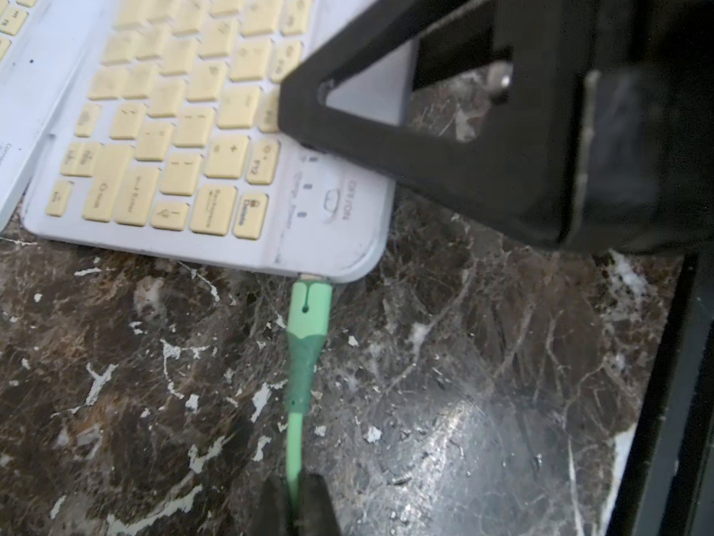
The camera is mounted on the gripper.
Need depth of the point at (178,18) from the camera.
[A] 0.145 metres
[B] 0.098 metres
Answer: [A]
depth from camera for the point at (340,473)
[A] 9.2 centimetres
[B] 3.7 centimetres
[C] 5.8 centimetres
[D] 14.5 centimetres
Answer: [D]
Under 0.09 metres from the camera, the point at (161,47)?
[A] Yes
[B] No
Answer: [B]
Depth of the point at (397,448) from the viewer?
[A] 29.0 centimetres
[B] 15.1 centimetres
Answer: [B]
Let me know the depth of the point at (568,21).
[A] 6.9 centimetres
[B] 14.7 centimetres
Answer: [A]
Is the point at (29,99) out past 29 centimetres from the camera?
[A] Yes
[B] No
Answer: [B]
